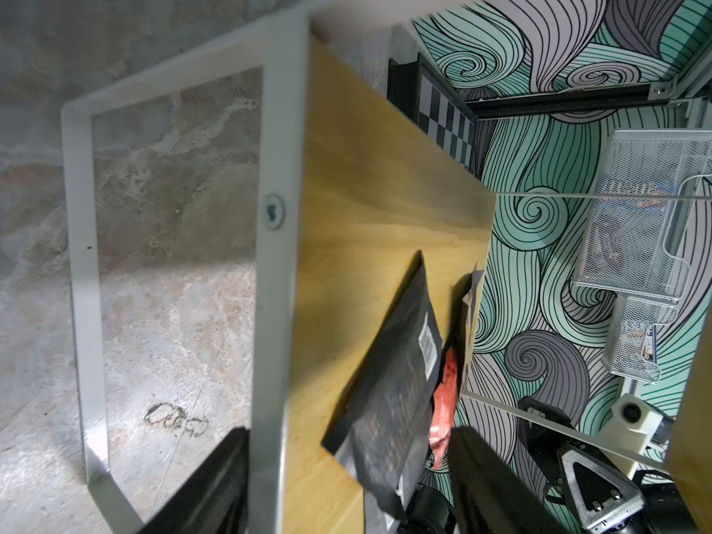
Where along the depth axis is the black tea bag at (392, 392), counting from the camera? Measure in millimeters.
about 117 millimeters
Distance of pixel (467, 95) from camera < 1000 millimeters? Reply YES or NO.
YES
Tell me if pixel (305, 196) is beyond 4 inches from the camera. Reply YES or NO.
NO
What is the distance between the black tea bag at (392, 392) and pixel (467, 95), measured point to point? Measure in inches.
about 30.4 inches
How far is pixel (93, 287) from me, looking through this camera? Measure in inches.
about 6.5 inches
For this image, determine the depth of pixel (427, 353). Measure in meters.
about 0.145 meters
